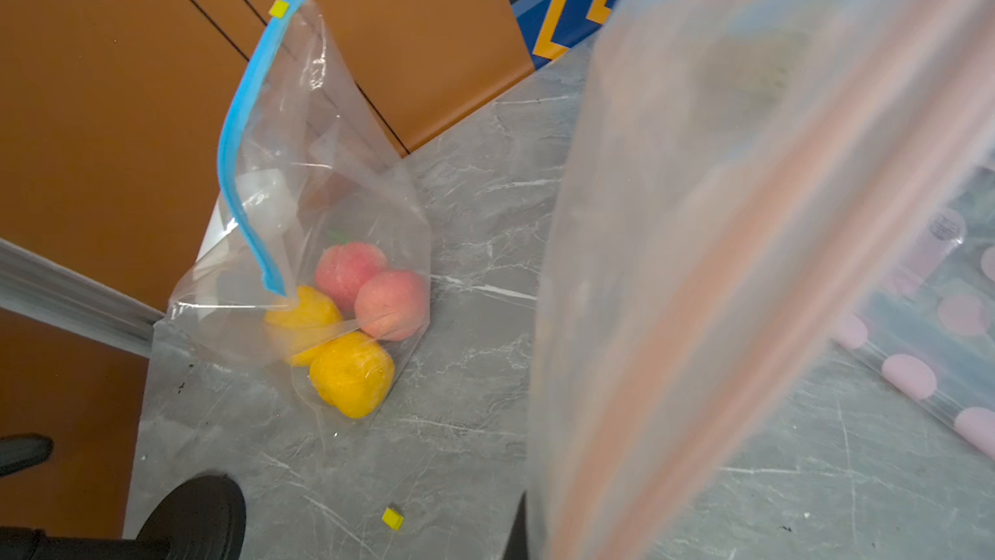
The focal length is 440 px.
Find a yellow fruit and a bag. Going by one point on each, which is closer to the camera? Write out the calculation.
Yellow fruit: at (351, 372), depth ≈ 35.4 cm
Bag: at (295, 176), depth ≈ 32.1 cm
Comparison: 32.1 < 35.4
Closer to the camera: bag
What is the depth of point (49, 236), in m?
0.479
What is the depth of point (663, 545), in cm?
27.3
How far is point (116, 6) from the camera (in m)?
0.384
